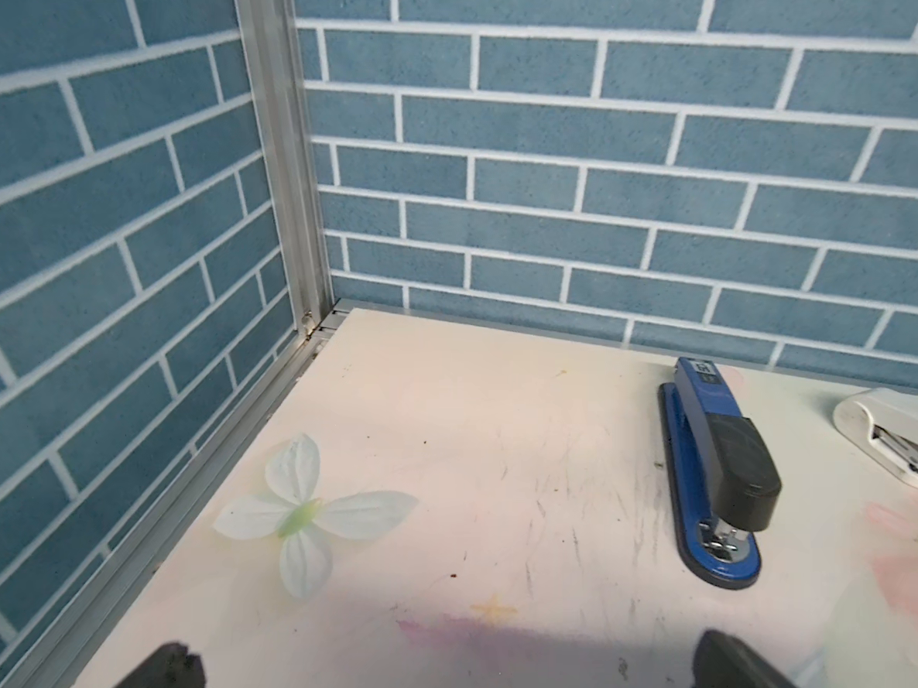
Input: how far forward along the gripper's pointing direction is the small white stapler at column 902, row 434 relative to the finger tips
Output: ~0.203 m.
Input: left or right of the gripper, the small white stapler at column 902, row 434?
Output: Right.
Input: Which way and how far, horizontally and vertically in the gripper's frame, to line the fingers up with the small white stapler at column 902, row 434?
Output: Right by 0.283 m / down by 0.101 m.
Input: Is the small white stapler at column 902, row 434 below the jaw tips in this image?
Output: No.
